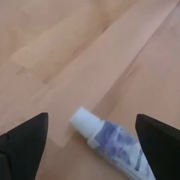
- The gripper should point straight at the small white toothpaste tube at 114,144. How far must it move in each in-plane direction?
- 1.4cm right, then 2.1cm down
